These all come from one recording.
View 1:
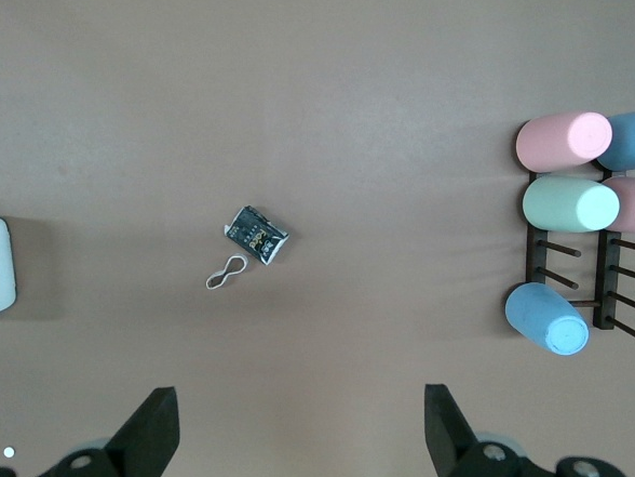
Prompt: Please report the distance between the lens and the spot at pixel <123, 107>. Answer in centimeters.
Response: 60.4cm

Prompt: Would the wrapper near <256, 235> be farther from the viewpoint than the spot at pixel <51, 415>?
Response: no

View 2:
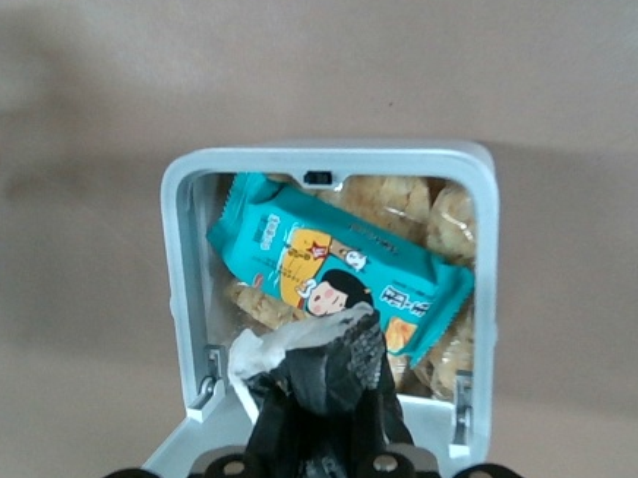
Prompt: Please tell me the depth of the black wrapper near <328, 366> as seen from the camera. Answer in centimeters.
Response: 14.3cm

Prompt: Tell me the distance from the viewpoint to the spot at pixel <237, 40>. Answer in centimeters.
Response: 35.4cm

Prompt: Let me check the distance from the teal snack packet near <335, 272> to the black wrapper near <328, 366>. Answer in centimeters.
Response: 10.9cm

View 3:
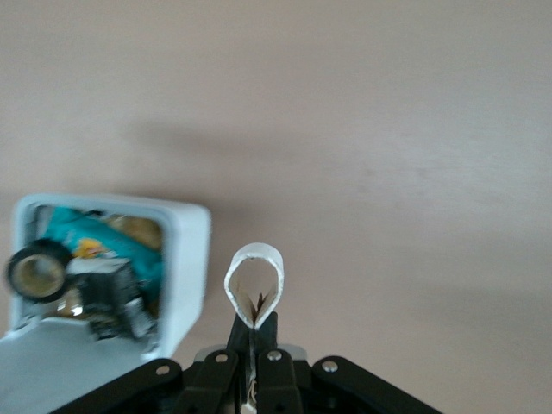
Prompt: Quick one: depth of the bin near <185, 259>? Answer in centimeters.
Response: 30.5cm

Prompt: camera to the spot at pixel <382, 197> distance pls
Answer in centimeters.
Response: 37.4cm

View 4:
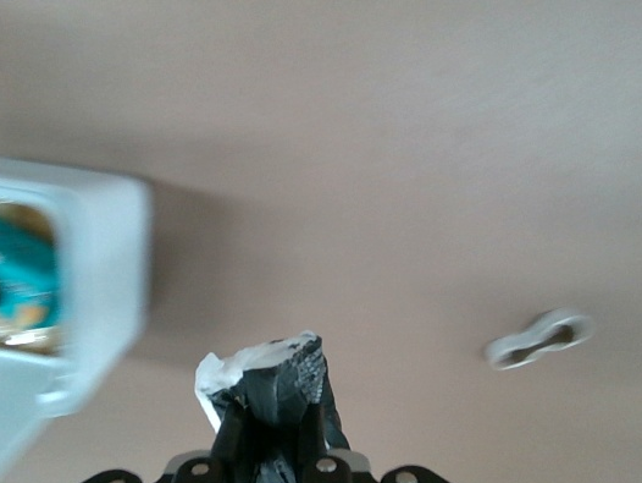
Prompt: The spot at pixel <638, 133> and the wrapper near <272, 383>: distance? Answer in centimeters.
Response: 34.3cm

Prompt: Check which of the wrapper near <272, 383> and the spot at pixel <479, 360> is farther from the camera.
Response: the spot at pixel <479, 360>

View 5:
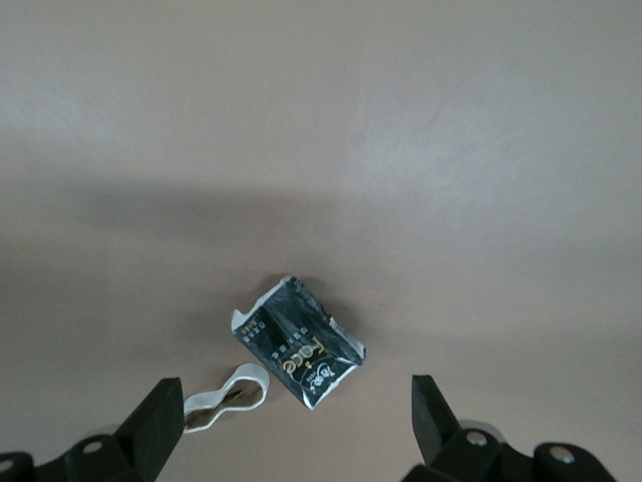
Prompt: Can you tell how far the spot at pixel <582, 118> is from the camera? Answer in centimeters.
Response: 24.4cm

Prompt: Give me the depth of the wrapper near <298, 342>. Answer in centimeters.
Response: 23.2cm

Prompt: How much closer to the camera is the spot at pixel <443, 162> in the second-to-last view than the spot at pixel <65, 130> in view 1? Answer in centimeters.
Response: 25.4cm

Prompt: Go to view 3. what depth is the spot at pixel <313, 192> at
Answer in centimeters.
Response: 38.0cm

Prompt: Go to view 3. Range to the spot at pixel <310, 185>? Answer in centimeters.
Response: 38.0cm

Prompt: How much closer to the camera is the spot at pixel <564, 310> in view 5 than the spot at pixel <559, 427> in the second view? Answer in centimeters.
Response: 8.8cm

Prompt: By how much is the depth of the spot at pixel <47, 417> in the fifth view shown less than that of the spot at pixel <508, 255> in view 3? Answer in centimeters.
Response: 7.9cm

